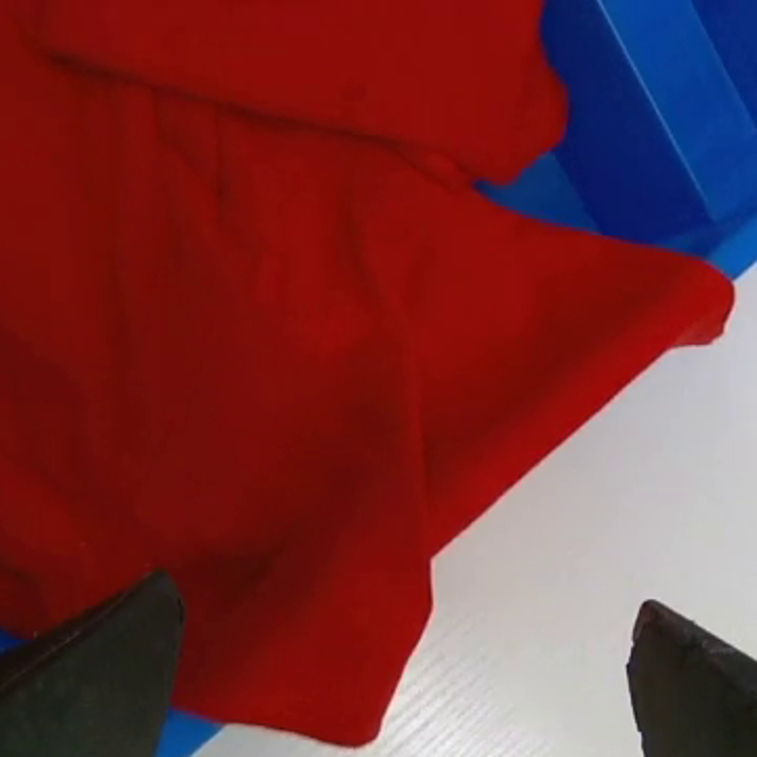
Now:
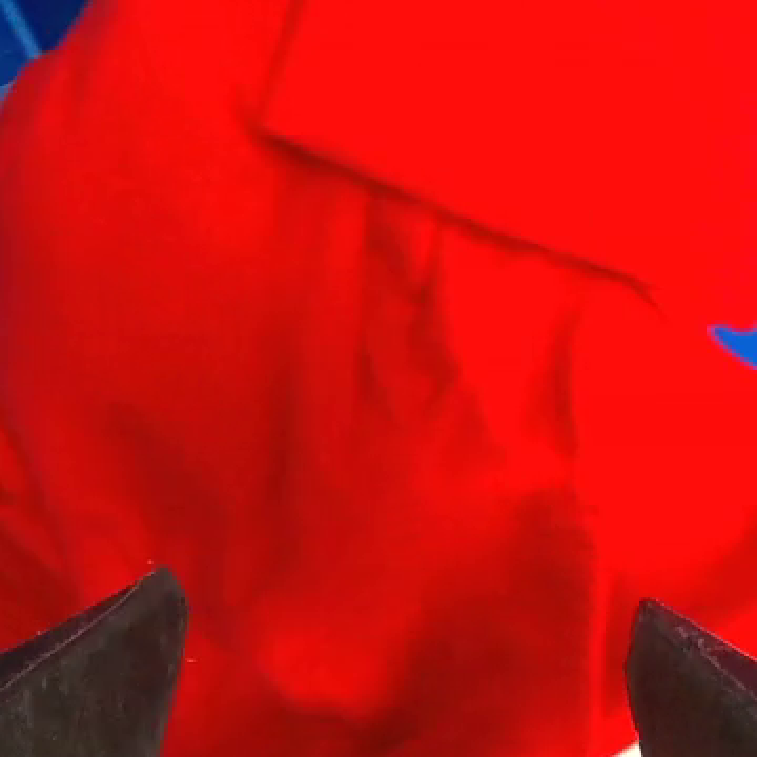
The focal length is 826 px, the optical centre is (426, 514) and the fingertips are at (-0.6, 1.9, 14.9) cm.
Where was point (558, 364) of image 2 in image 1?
[346, 226]
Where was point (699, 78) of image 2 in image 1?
out of view
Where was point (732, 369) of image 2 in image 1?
[496, 214]
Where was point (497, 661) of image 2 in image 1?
[336, 484]
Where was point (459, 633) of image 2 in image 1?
[302, 465]
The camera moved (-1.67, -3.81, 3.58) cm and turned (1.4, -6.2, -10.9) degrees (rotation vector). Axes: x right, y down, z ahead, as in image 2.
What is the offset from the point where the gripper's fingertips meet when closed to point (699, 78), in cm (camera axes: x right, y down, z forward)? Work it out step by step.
Same point in image 1: out of view, so can't triangulate
Depth by eye ~ 14.5 cm
Right of the camera = (x - centre x) * depth / focal length = (699 - 426) * 14.5 / 826 = 4.8 cm
Down from the camera = (y - centre y) * depth / focal length = (78 - 514) * 14.5 / 826 = -7.7 cm
From the fingertips = (right, down, depth) - fingertips = (4.8, -7.7, 14.5) - (-0.6, 1.9, 14.9) = (5.4, -9.6, -0.4) cm
If I closed now, would that point be between the fingertips? no
